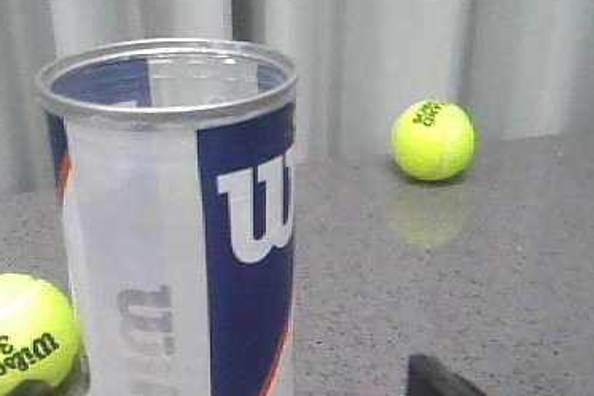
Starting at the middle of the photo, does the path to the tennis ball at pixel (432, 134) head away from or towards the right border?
towards
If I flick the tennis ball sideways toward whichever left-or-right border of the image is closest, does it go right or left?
right
